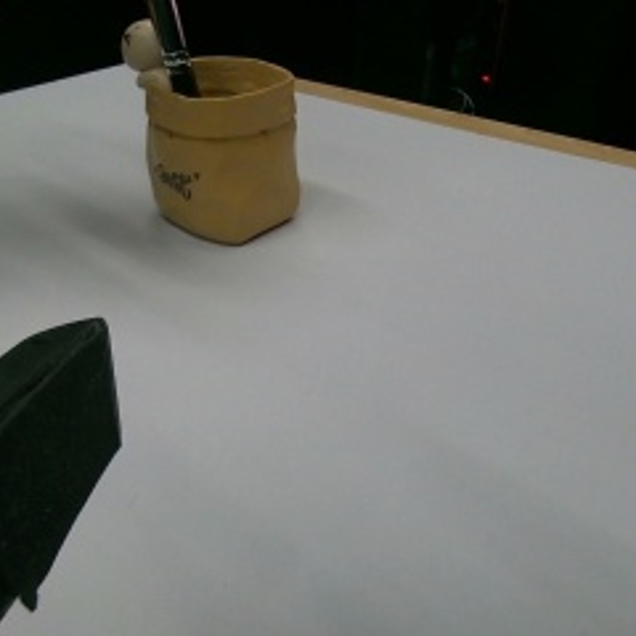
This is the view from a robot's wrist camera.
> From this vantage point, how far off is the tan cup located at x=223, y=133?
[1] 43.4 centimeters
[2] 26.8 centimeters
2
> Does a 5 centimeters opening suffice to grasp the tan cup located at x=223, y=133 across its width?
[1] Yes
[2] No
2
